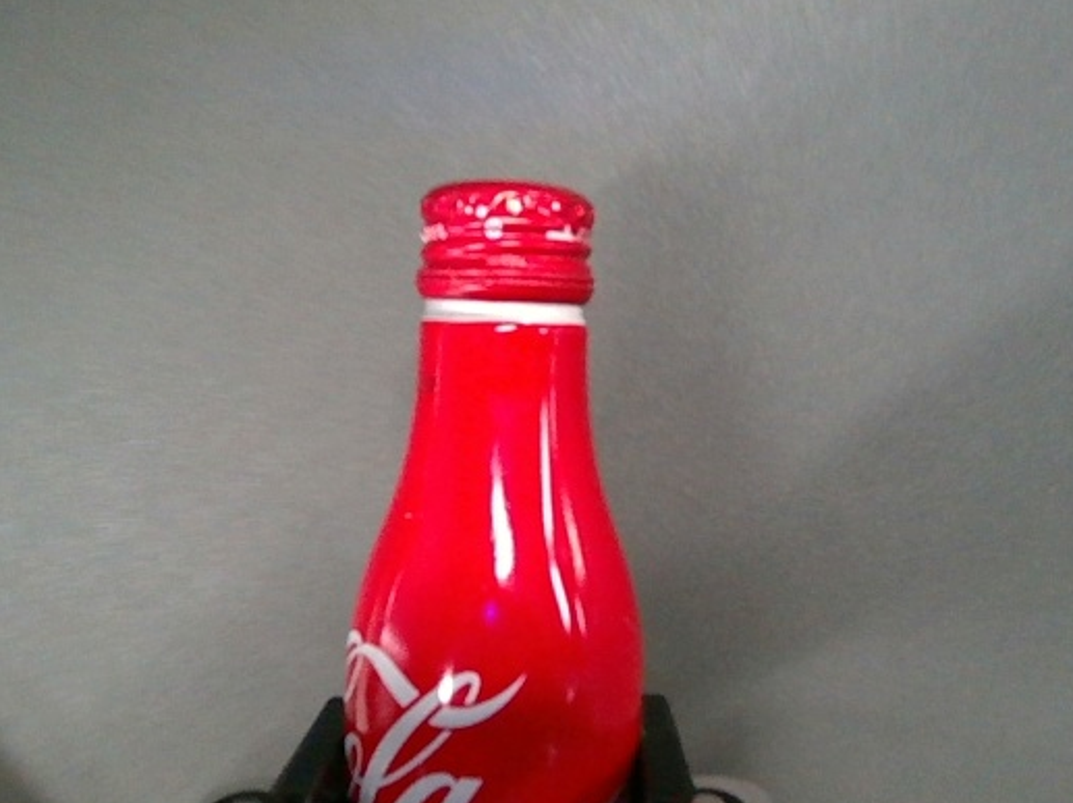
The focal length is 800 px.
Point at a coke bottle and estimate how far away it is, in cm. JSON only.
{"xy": [492, 642], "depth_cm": 11.1}
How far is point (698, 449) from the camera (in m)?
0.185
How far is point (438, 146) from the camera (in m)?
0.178
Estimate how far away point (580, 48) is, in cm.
17.4
